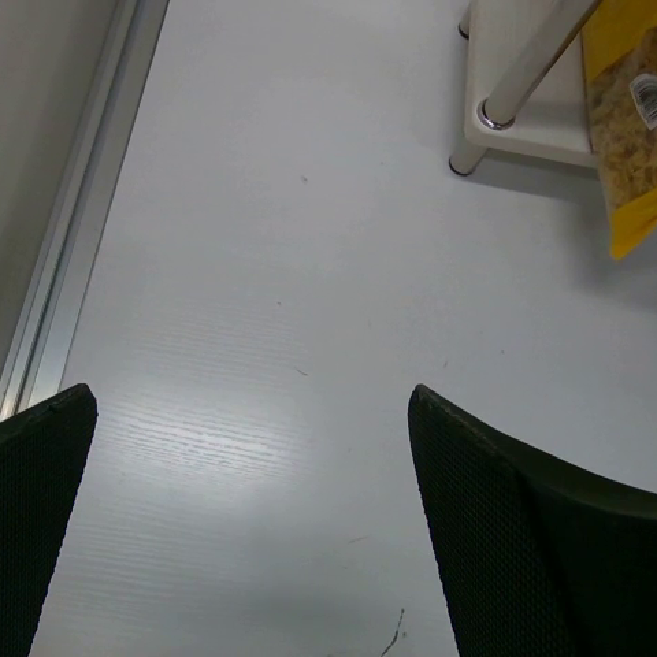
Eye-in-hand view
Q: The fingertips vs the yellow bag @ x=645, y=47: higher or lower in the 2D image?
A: lower
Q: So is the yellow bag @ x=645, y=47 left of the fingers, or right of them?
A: right
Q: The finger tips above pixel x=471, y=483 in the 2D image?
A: yes
